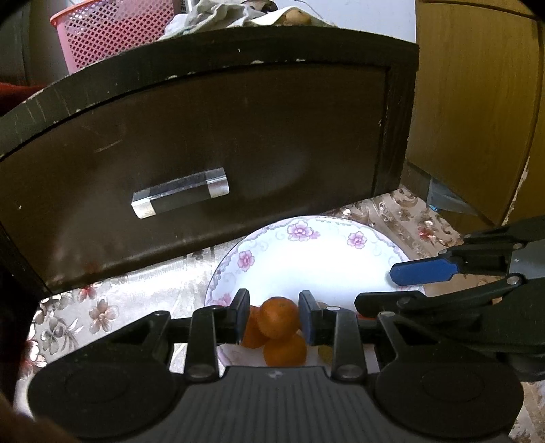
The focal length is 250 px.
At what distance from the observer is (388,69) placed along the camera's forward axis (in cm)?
20.3

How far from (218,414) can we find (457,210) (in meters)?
0.848

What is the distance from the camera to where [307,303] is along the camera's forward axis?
12.9 cm

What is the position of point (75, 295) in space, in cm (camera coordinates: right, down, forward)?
(-23.9, 7.1, 23.0)

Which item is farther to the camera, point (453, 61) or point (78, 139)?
point (453, 61)

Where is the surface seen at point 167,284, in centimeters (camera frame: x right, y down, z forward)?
(-11.0, 5.1, 24.4)

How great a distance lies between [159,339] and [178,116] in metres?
0.177

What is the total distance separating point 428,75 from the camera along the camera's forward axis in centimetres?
56.1

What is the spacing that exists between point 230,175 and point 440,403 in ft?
0.761

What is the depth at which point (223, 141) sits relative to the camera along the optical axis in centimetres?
21.0

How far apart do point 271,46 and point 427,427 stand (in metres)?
0.235

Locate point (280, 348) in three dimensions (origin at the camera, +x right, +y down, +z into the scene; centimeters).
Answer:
(0.5, 7.8, 16.4)

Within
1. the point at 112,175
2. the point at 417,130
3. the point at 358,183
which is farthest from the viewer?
the point at 417,130

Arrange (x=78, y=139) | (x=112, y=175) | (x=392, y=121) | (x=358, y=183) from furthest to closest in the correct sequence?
(x=358, y=183), (x=392, y=121), (x=112, y=175), (x=78, y=139)

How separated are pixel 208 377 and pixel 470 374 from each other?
0.071m

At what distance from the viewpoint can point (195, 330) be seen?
0.272 ft

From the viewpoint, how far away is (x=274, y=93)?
195 mm

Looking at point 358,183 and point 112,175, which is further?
point 358,183

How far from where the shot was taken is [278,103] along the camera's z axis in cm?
20.2

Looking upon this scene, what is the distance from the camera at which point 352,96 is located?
217 mm

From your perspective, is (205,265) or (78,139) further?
(205,265)

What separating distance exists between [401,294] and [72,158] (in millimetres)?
275

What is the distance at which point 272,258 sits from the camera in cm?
24.8
